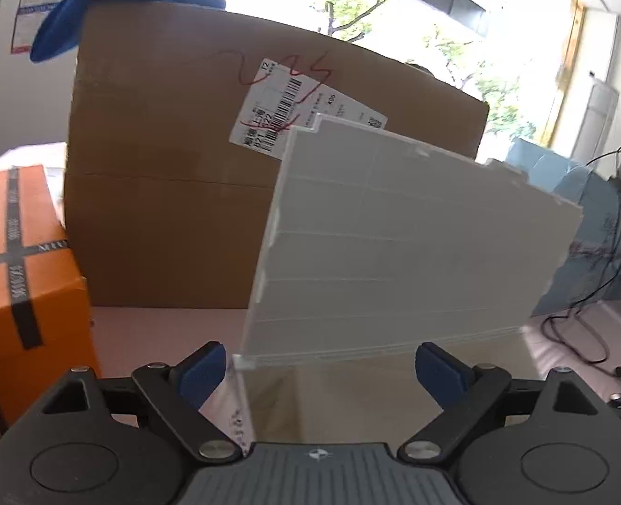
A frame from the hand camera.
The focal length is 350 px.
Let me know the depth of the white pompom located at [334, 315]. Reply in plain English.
I can't tell, because I don't see any white pompom.

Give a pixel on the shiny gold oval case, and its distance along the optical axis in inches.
No shiny gold oval case in view, so I can't say.

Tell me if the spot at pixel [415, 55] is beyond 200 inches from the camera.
Nope

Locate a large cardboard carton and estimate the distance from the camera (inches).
[168, 169], 10.6 inches

